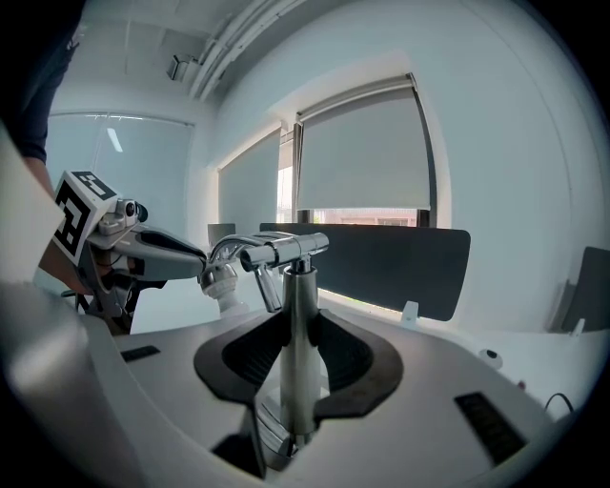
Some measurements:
How far from the slim silver desk lamp seen at x=291, y=286 is point x=380, y=215?
757 mm

How much distance separates the camera from the slim silver desk lamp seen at x=291, y=286?
89 mm

Distance, point x=256, y=230 to point x=266, y=217?
160 mm

What depth would a depth sensor at the camera report for point x=266, y=217?
1031 mm

Quick one: depth of point x=380, y=215?
701 mm

Estimate how far point x=288, y=166 lies from point x=396, y=204 in the physical scene.
738 mm

Of point x=288, y=166 and point x=256, y=230, which sits deeper in the scene?
point x=256, y=230

